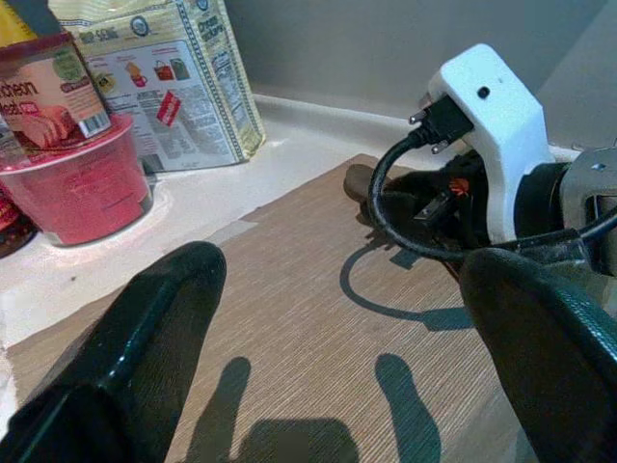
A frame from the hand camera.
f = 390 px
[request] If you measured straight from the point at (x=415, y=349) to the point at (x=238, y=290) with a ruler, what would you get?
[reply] approx. 12 cm
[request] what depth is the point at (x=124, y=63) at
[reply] approx. 38 cm
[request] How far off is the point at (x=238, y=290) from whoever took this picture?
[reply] approx. 26 cm
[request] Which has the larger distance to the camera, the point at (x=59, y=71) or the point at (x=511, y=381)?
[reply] the point at (x=59, y=71)
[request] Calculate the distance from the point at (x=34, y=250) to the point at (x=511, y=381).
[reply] approx. 42 cm
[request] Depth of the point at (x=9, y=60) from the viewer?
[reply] approx. 28 cm
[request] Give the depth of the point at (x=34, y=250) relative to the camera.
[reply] approx. 37 cm
